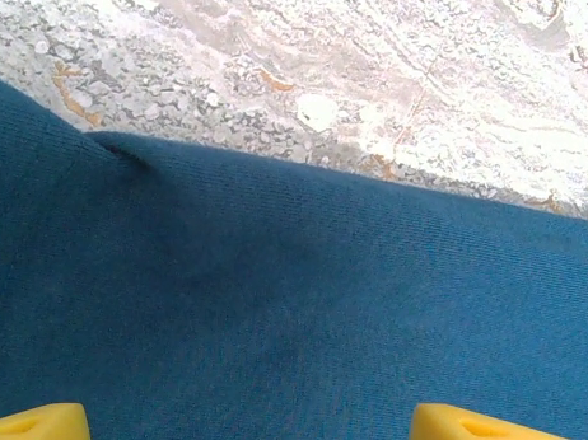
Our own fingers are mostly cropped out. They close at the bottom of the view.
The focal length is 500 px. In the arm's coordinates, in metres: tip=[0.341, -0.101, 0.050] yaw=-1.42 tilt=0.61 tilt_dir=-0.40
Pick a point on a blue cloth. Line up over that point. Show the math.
Blue cloth: pixel (248, 317)
Going straight down, the gripper lands at: (210, 400)
Error right in the picture ~ 0.010 m
Error up in the picture ~ 0.019 m
Picture right, in the arm's axes = (cos(yaw), sin(yaw)) = (cos(-1.42), sin(-1.42)) = (0.150, -0.989)
Picture up, in the arm's axes = (-sin(yaw), cos(yaw)) = (0.989, 0.150)
Move = error right * picture right + error up * picture up = 0.010 * (0.150, -0.989) + 0.019 * (0.989, 0.150) = (0.020, -0.007) m
Goal = tip + move = (0.341, -0.101) + (0.020, -0.007) = (0.361, -0.108) m
Length of the move = sqrt(0.020**2 + (-0.007)**2) = 0.021 m
Lined up before moving (within 0.02 m)? 0.021 >= 0.02, so no
